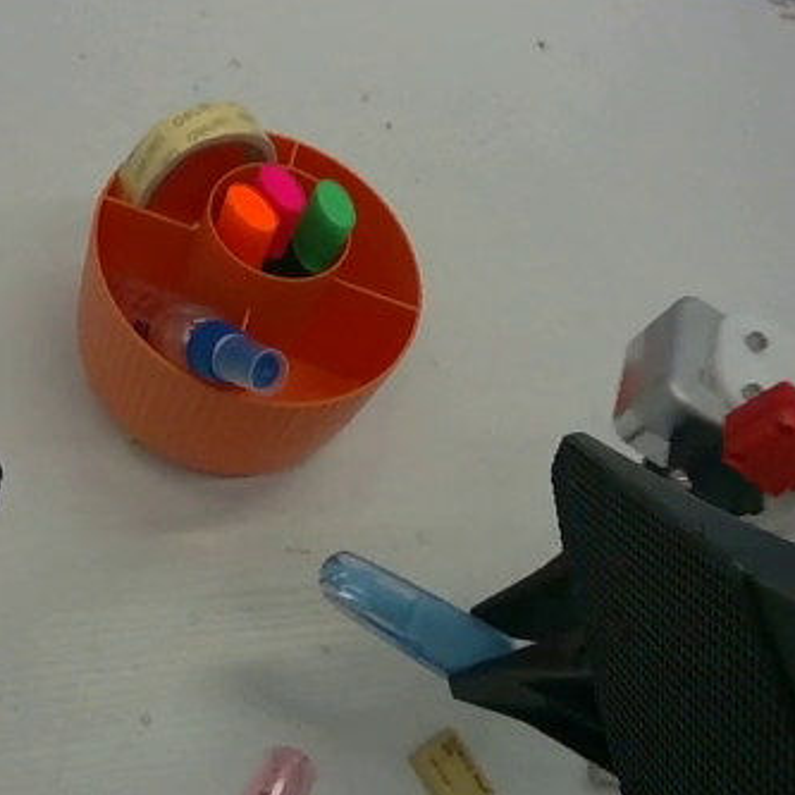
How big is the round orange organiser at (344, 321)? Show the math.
Real span ≈ 16.2 cm
Opposite edges: (126, 431), (340, 164)
Span in the image = √((340 − 126)² + (431 − 164)²) = 342 px
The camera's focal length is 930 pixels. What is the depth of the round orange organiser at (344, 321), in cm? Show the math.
Distance = focal length × real span / span in the image = 930 × 16.2 / 342 = 44.1 cm
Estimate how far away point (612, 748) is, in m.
0.123
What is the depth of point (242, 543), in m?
0.433
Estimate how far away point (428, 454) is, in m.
0.492
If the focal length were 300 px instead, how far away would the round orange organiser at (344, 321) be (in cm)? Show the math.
Distance = focal length × real span / span in the image = 300 × 16.2 / 342 = 14.2 cm
